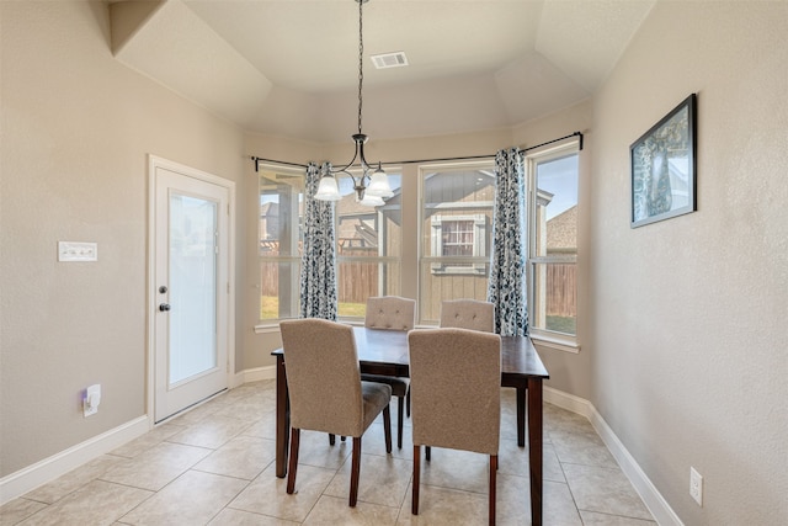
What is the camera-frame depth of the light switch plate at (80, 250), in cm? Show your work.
Edge pixels: (57, 251), (97, 251)
True size parallel to the image plane ~ 25.6 cm
Apparent size = 97 - 57 = 40 px
Focal length ~ 370 px
Distance = focal length * true size / apparent size = 370 * 25.6 / 40 = 236.8 cm
